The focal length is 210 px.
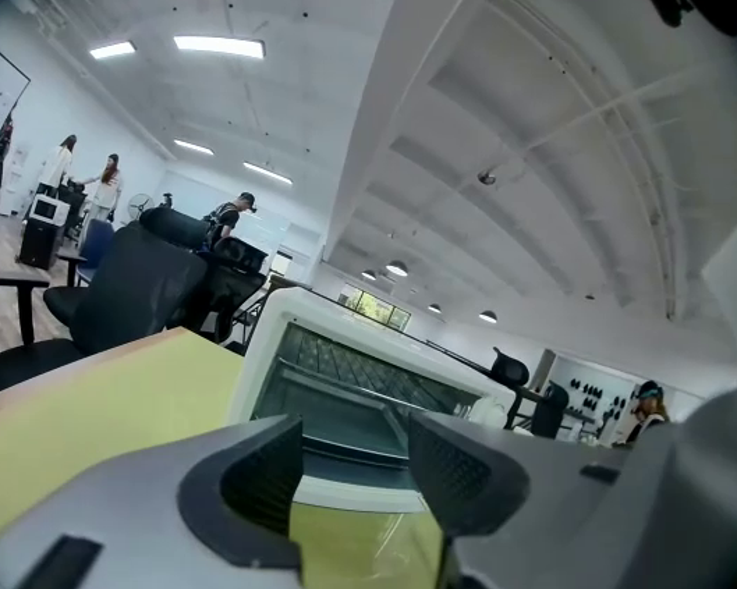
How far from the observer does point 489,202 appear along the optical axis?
330.3cm

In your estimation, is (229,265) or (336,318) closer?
(336,318)

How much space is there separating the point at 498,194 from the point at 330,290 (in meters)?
4.304

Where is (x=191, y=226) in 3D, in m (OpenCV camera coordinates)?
(-0.889, -0.367, 0.851)

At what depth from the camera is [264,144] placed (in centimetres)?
391.3

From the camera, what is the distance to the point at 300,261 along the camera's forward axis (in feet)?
17.421

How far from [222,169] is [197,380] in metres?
6.262

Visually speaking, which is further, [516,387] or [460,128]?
[460,128]

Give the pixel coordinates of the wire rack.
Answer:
[369,371]

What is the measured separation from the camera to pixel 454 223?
4227mm

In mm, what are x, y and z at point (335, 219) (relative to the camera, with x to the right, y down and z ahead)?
(-572, -1323, 3569)

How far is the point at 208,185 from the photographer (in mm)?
4267

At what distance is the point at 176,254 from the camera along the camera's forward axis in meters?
0.782

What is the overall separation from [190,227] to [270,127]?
4.098 meters

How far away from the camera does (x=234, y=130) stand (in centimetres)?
357.0

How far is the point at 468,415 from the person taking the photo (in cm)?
31.4

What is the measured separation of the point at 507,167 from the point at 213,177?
6242 mm

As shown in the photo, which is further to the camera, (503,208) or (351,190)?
(503,208)
